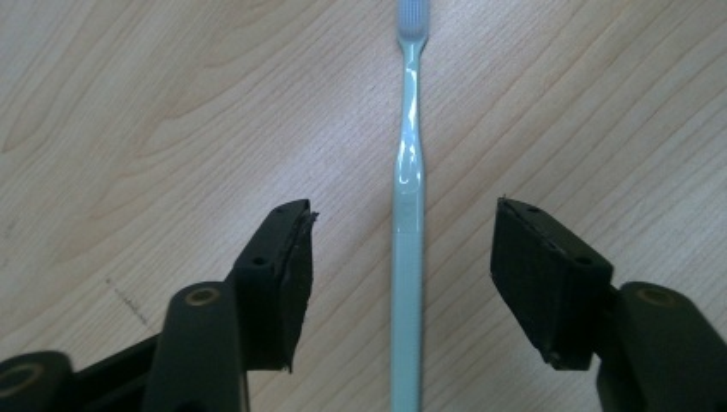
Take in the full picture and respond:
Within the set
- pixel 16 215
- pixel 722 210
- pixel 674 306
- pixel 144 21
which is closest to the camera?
pixel 674 306

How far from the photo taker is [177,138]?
167 millimetres

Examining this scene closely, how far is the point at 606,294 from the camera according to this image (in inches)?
2.72

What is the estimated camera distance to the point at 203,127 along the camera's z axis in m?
0.165

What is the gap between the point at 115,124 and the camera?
0.561 feet

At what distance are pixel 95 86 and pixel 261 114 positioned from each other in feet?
0.268

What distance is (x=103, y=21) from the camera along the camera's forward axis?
165 mm

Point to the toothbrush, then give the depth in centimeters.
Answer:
[408,196], 15.1 centimeters

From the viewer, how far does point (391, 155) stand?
15.5 centimetres

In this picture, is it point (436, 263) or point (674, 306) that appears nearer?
point (674, 306)

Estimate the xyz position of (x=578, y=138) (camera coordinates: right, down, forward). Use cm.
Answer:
(8.3, -2.6, 14.3)

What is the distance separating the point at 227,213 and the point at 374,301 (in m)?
0.077

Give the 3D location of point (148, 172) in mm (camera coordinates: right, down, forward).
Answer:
(-100, -16, 172)

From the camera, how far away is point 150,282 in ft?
0.585

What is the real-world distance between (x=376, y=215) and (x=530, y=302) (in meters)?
0.084

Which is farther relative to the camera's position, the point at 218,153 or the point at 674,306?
the point at 218,153

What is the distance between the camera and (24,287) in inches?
7.43

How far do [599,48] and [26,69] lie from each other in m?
0.250
